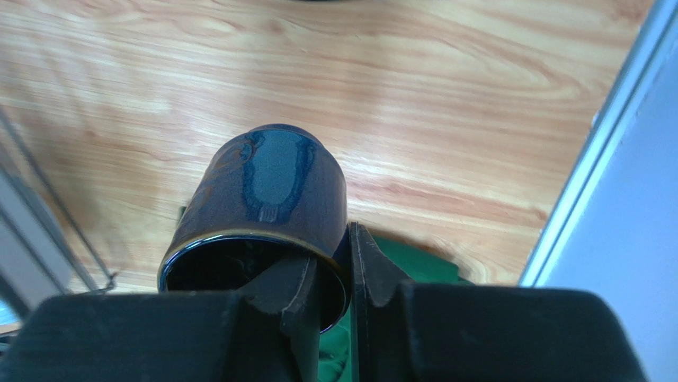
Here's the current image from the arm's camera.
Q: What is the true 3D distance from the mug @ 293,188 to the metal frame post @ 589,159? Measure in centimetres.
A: About 29.6 centimetres.
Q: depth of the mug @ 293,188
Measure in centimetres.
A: About 10.9 centimetres.
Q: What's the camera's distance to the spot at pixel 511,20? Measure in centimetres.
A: About 24.6 centimetres.
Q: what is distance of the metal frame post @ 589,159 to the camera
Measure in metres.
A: About 0.292 metres.
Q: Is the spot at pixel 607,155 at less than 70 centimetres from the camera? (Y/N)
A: Y.
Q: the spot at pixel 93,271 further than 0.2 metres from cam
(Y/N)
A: Y.
